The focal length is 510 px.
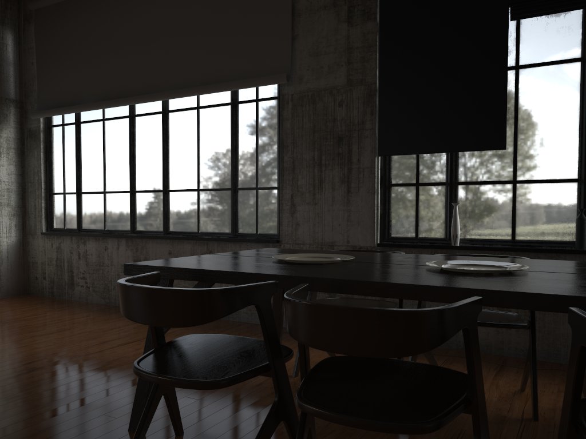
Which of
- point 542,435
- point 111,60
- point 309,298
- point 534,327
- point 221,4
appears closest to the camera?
point 542,435

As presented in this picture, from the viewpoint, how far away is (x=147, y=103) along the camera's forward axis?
6.82 meters

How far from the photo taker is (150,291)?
2.15 meters

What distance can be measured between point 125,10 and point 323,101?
327 cm

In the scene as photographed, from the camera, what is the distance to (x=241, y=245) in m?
6.04

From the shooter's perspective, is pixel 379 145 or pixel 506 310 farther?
pixel 379 145

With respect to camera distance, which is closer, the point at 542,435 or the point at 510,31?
the point at 542,435

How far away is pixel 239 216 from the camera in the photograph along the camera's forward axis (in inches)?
242

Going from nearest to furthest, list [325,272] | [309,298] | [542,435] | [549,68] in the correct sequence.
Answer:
[325,272] < [542,435] < [309,298] < [549,68]

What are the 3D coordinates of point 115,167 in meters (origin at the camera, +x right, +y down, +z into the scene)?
(-2.50, -0.97, 7.16)

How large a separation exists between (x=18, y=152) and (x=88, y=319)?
11.1 ft

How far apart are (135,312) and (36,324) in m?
4.37

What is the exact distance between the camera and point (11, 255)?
784 centimetres

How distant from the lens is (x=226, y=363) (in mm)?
2420

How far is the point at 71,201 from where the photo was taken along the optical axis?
25.1ft

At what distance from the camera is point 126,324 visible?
5.93m

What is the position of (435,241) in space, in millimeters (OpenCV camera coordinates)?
(1401, 56, 4998)

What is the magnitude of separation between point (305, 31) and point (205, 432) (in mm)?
4270

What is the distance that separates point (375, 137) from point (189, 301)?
3.56 m

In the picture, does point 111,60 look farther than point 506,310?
Yes

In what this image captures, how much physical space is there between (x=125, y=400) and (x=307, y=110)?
11.5 feet

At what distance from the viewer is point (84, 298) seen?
7.44 meters

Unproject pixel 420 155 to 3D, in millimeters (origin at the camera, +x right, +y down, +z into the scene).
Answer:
(1275, -805, 5057)
